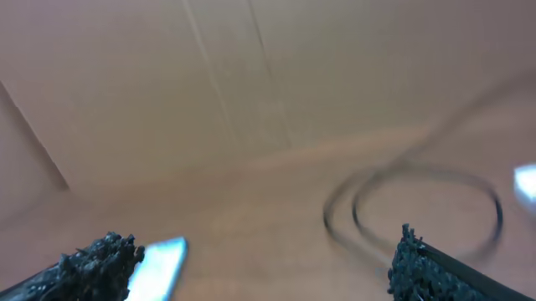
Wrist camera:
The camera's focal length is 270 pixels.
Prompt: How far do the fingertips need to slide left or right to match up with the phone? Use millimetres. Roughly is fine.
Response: left 161

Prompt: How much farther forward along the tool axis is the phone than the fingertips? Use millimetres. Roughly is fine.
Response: 201

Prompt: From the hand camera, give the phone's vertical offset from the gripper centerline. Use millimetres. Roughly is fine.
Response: down 258

